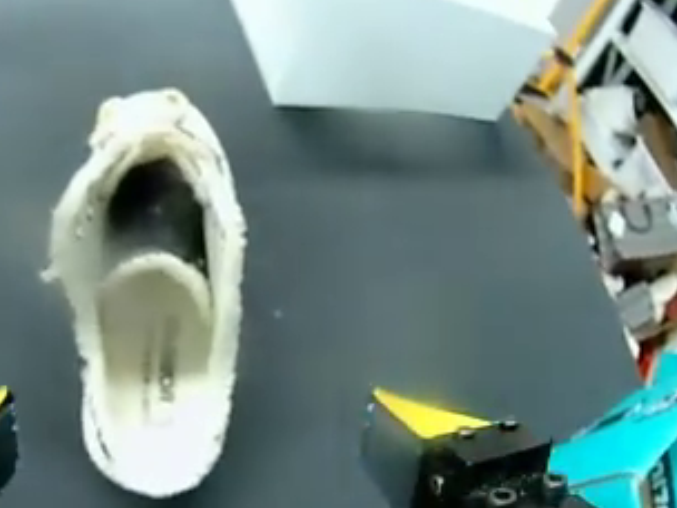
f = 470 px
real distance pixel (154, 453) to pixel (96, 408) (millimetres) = 36
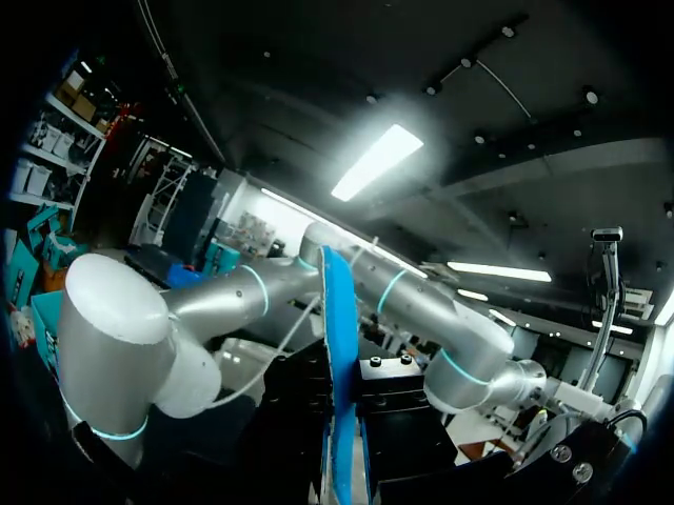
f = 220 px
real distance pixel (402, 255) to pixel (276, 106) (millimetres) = 3924
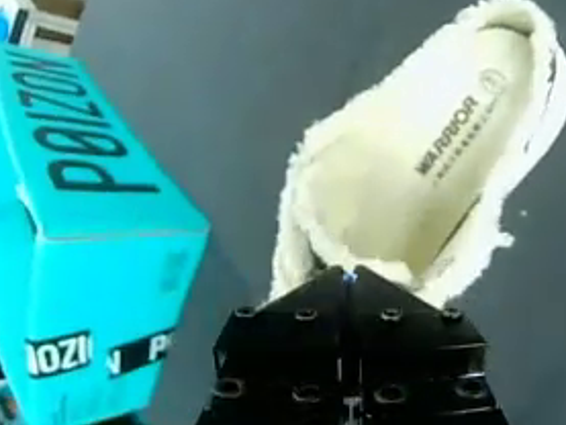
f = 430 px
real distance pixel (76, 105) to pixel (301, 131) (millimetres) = 282
